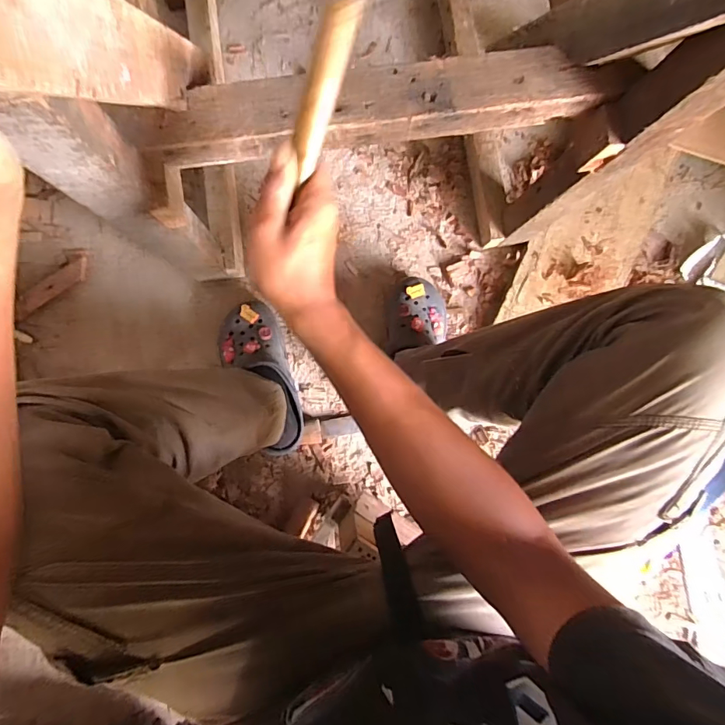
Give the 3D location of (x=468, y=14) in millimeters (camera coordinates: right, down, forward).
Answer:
(179, -587, 772)

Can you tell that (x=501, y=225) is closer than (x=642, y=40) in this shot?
No

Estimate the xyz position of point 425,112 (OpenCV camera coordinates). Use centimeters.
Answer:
(6.2, -24.4, 44.7)

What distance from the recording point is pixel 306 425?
76.6 centimetres

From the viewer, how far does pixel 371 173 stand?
0.813m

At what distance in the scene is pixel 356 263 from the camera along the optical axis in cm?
79.9

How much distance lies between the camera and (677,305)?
1.190 feet

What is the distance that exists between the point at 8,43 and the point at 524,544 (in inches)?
14.79

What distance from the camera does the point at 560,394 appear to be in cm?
42.5

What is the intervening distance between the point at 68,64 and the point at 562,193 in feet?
1.802

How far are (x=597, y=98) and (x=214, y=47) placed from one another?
615 mm

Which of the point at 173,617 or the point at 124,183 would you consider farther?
the point at 124,183

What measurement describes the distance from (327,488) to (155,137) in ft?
1.868

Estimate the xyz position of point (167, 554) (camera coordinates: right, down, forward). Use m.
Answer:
(-0.148, 0.146, 0.348)

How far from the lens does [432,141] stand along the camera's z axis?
0.818 m

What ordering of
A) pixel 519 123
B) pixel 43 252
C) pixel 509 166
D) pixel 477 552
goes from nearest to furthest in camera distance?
pixel 477 552
pixel 519 123
pixel 43 252
pixel 509 166

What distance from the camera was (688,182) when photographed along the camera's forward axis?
856mm

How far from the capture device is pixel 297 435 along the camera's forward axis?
72.0 cm

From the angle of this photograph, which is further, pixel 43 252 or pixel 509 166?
pixel 509 166

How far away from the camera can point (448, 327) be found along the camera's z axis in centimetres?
81.3

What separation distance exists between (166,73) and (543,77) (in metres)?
0.352

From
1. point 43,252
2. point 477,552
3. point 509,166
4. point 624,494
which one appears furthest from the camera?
point 509,166

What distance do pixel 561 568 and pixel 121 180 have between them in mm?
444
